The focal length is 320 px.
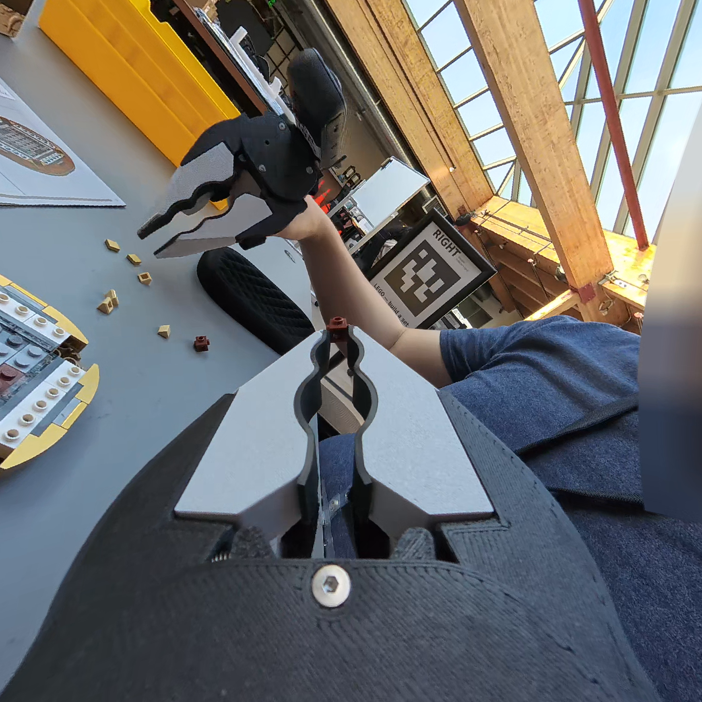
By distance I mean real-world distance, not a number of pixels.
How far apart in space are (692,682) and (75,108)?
62.3cm

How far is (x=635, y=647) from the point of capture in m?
0.157

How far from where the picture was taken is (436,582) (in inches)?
1.96

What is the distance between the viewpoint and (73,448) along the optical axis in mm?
145

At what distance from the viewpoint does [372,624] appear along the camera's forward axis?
0.045 metres

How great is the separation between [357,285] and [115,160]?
295 mm

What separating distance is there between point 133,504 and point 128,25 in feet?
1.859

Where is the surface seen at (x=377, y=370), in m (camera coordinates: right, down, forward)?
(0.008, 0.007, 0.105)

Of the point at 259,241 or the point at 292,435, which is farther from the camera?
the point at 259,241

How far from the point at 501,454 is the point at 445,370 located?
380 mm

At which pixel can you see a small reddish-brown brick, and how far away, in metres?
(338, 327), 0.141 metres

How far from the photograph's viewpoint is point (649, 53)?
4454 mm

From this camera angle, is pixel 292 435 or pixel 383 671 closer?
pixel 383 671

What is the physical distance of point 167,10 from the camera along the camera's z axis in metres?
4.144

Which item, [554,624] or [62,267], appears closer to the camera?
[554,624]

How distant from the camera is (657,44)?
4.335 meters

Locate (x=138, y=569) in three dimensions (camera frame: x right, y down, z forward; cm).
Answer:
(-3.7, 3.8, 5.4)

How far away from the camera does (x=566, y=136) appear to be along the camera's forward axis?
13.746 feet
